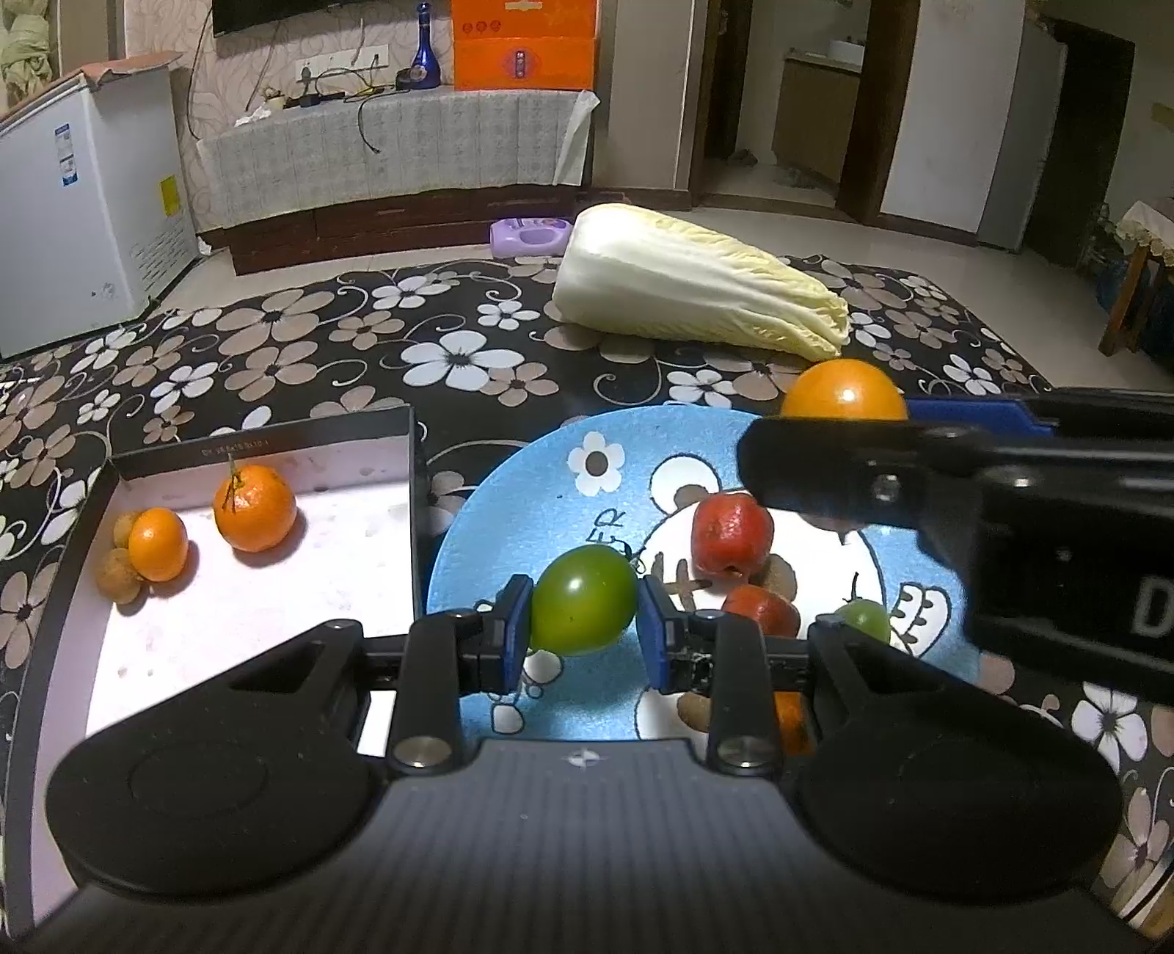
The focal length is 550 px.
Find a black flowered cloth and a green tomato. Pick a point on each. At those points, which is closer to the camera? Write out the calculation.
Black flowered cloth: at (294, 346), depth ≈ 34.9 cm
Green tomato: at (584, 610), depth ≈ 14.2 cm
Comparison: 14.2 < 34.9
Answer: green tomato
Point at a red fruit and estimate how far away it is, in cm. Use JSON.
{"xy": [732, 534], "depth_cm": 20.1}
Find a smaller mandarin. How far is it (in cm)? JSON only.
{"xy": [156, 544], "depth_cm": 18.3}
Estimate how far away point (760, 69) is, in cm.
259.1
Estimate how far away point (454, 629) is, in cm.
10.1
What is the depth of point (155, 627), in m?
0.18
